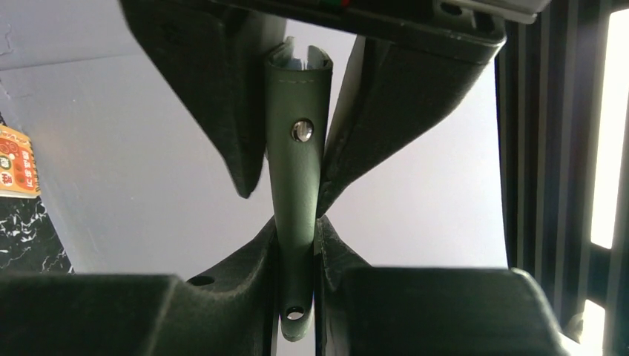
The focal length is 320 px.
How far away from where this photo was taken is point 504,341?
2.9cm

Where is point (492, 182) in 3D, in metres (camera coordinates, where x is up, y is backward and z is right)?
(-0.003, -0.692, 0.385)

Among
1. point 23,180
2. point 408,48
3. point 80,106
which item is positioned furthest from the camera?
point 80,106

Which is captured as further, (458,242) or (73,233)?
(458,242)

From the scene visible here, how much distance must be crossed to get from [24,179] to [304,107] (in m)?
0.628

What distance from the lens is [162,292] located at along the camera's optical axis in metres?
0.033

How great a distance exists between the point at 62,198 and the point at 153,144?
7.36 inches

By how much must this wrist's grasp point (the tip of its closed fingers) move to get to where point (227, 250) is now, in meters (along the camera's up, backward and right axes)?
(-0.128, -0.528, -0.177)

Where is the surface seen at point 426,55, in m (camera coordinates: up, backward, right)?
(0.026, -0.065, 0.023)

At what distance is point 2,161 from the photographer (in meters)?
0.476

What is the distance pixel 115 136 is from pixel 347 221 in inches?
18.09

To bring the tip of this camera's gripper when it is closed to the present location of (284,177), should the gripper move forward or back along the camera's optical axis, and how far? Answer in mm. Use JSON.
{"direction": "back", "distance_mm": 56}

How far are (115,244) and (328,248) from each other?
2.164ft

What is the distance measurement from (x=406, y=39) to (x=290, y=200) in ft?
0.178

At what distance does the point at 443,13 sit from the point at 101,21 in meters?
0.646

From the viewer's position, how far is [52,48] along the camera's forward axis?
0.522m

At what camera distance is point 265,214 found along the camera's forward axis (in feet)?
2.226

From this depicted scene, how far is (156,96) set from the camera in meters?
0.577

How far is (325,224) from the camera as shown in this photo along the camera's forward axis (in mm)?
124

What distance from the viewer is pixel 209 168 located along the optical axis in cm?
63.0

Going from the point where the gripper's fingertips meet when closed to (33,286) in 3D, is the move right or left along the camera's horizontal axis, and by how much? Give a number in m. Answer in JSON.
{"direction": "left", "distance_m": 0.021}

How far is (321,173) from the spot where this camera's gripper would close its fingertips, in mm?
50

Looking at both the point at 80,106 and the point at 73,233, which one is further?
the point at 73,233

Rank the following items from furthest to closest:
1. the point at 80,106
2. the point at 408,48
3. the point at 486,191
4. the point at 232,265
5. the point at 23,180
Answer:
the point at 486,191, the point at 80,106, the point at 23,180, the point at 232,265, the point at 408,48

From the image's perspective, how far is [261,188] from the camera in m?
0.663

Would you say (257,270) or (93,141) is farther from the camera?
(93,141)

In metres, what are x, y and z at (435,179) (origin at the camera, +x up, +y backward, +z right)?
(0.005, -0.660, 0.246)
